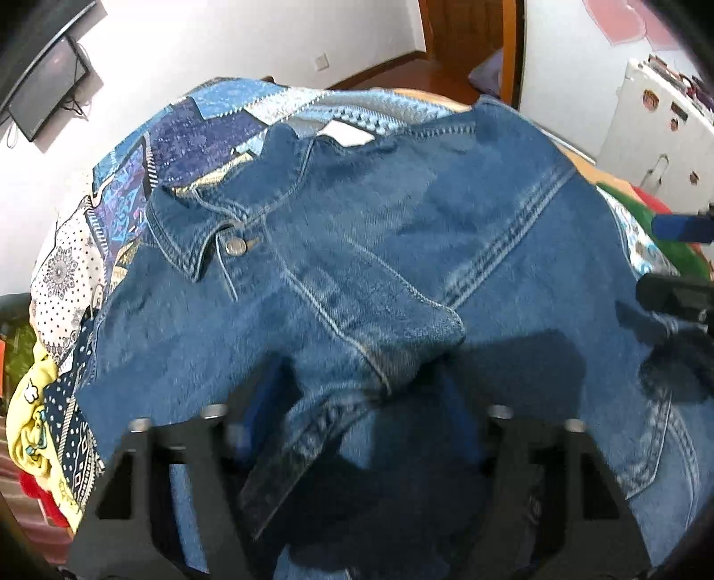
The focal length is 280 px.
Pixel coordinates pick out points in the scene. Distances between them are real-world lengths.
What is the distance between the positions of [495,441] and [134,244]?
376 millimetres

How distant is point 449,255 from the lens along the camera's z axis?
0.143m

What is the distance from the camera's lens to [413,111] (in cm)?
24.6

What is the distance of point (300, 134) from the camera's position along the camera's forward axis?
307 mm

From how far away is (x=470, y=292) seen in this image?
0.128m

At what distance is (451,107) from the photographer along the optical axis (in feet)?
0.789

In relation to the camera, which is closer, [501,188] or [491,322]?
[491,322]

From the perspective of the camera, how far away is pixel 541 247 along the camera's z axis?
0.379 ft

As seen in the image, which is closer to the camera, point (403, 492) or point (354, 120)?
point (403, 492)

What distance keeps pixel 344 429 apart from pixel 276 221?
15.7 centimetres

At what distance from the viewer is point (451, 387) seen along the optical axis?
8.5 cm

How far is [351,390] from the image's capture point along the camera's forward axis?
0.354ft

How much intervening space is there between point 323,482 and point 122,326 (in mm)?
210

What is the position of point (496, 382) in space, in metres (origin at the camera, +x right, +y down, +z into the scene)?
(0.060, 0.041, 0.102)

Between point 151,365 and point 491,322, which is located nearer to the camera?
point 491,322

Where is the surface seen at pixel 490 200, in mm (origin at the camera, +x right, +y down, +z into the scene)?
(78, -52, 142)

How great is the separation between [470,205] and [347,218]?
3.30 inches
